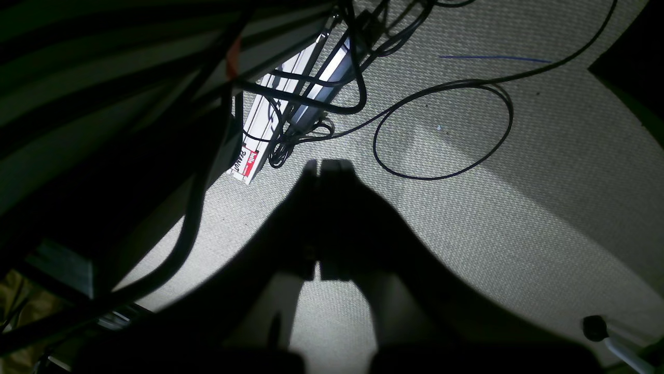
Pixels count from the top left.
carpet position in the image: column 519, row 209
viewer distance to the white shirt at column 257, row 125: No white shirt in view
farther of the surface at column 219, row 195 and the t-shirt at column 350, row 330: Not in this picture
